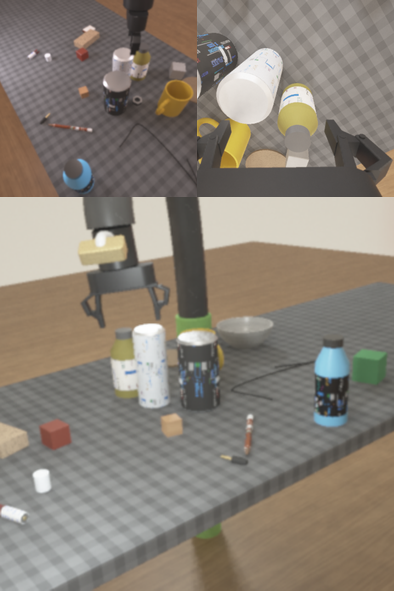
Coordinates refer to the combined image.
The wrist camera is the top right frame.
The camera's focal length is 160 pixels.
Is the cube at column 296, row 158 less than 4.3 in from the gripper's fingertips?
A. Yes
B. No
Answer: B.
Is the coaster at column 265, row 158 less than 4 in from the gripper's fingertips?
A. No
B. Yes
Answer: A.
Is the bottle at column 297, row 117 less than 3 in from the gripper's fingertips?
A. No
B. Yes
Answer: B.
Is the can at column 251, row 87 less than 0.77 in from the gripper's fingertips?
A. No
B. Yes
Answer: A.
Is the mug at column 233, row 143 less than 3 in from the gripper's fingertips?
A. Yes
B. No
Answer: B.
